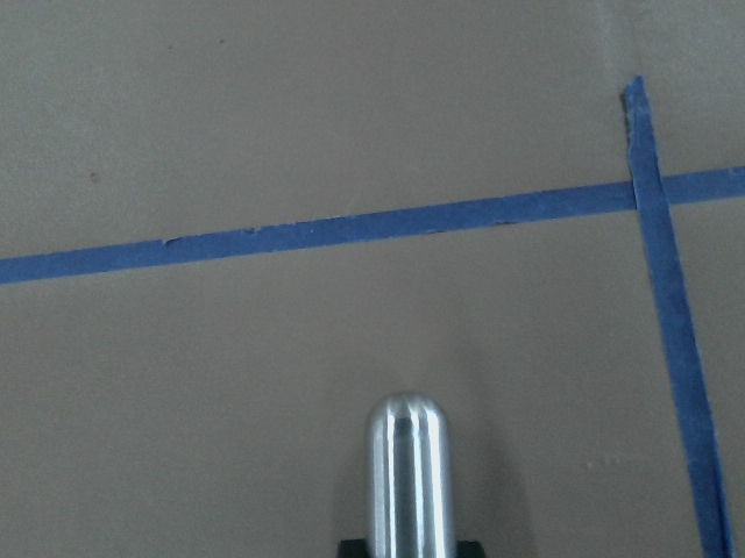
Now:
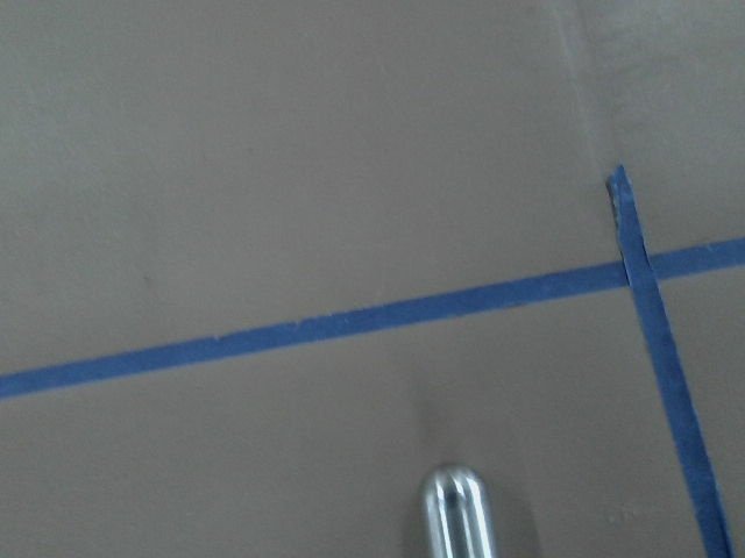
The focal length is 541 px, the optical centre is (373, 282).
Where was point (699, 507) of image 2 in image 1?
[693, 459]
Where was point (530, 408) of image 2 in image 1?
[511, 339]
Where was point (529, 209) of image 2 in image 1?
[529, 117]
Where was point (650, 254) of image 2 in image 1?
[663, 175]
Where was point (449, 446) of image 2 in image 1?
[417, 376]
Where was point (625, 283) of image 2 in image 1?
[632, 205]
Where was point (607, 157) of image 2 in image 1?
[622, 64]
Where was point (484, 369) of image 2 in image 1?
[464, 292]
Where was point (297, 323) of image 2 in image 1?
[256, 230]
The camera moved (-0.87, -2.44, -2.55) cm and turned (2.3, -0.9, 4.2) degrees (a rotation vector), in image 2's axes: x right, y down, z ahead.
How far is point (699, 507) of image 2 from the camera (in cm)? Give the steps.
Match in image 1: (693, 459)
Lens distortion: small
With the camera's turn undone = (693, 459) rotated by (-2.3, 0.9, -4.2) degrees = (722, 460)
Parallax in y = 460 - 507 = -47 px
Pixels from centre = 460 - 282 = 178 px
Depth = (focal length * move down - pixels from centre * move ahead) / parallax = (541 * (-2.44) - 178 * (-2.55)) / (-47) = (-1320.04 - (-453.9)) / (-47) = -866.14 / (-47) = 18.4 cm
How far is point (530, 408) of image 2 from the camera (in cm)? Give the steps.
Match in image 1: (511, 339)
Lens distortion: small
With the camera's turn undone = (511, 339) rotated by (-2.3, 0.9, -4.2) degrees = (525, 351)
Parallax in y = 351 - 408 = -57 px
Pixels from centre = 351 - 282 = 69 px
Depth = (focal length * move down - pixels from centre * move ahead) / parallax = (541 * (-2.44) - 69 * (-2.55)) / (-57) = (-1320.04 - (-175.95)) / (-57) = -1144.09 / (-57) = 20.1 cm
